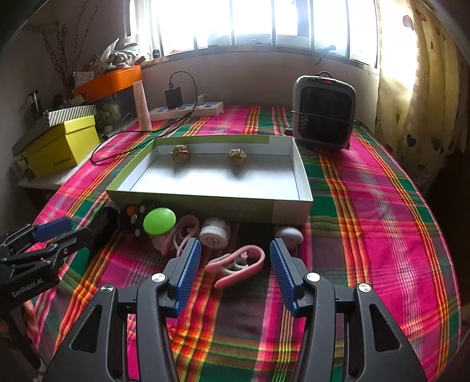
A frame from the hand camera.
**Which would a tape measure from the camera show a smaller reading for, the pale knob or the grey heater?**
The pale knob.

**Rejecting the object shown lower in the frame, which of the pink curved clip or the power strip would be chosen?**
The power strip.

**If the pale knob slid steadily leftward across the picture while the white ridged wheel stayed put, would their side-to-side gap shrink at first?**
Yes.

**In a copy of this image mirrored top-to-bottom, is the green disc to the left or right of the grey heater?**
Left.

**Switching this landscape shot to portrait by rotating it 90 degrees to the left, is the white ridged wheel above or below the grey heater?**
Below.

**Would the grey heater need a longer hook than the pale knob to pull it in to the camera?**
Yes.

